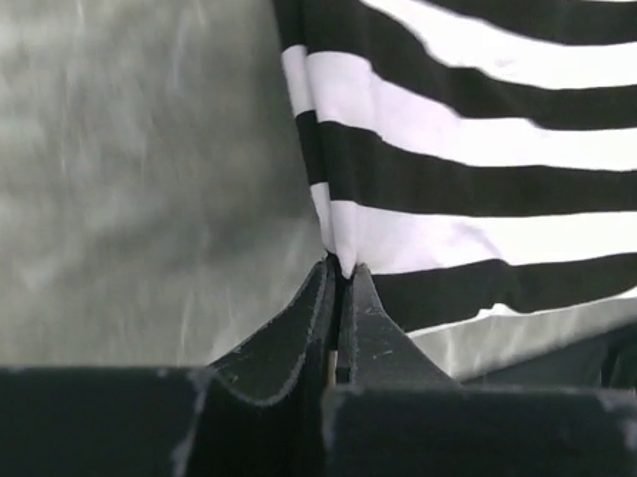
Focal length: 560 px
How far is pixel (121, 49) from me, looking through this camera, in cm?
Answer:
~17 cm
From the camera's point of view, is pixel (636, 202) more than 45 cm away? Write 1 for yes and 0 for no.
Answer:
0
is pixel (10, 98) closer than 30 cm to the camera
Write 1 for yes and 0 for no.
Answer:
1
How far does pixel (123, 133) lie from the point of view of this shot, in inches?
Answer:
~7 in
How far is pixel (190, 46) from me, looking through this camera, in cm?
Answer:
~18 cm
